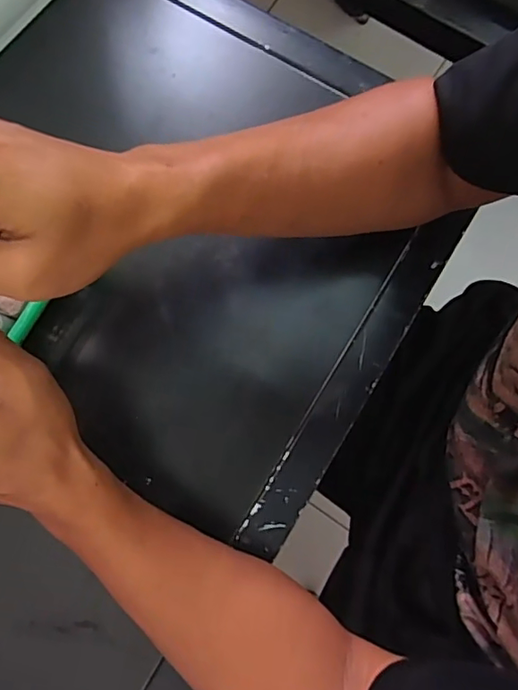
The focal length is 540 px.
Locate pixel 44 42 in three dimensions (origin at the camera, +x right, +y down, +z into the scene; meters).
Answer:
(-0.202, -0.283, 0.467)

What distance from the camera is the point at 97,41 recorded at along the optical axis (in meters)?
0.473

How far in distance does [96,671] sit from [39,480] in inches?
13.76

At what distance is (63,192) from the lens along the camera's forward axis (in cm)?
21.7

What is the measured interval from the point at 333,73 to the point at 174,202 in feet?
0.908

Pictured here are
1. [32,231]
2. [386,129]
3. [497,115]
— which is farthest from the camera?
[386,129]

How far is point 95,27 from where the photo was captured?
1.544 feet

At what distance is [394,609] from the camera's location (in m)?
0.558

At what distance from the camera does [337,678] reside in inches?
13.74

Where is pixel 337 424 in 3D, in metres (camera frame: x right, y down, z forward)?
(0.057, 0.059, 0.427)

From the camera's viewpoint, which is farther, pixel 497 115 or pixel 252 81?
pixel 252 81

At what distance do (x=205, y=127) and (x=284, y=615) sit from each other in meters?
0.405

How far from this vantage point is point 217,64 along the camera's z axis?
461 millimetres

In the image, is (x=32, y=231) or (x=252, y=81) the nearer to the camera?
(x=32, y=231)

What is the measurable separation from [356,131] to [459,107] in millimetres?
58

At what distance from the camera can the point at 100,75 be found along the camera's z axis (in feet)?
1.572

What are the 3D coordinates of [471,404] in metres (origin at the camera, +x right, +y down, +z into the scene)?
(0.147, 0.038, 0.392)

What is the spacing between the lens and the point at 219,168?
0.903 feet

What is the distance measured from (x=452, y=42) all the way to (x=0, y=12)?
38.0 cm

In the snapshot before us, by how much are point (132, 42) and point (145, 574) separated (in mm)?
445

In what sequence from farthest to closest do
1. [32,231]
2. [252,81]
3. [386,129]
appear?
[252,81]
[386,129]
[32,231]

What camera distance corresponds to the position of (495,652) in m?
0.457

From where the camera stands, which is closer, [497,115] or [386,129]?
[497,115]
